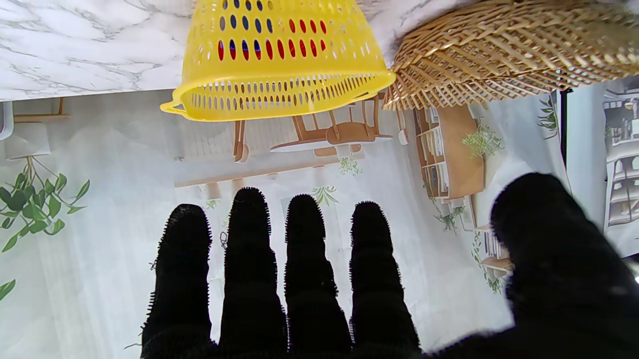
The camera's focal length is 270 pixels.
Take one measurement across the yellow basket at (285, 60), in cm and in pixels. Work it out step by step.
True span ≈ 13.1 cm
Opposite edges: (183, 60), (383, 60)
Span in the image = 383 - 183 = 200 px
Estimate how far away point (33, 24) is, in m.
0.188
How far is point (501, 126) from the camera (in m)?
1.094
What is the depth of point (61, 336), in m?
0.516
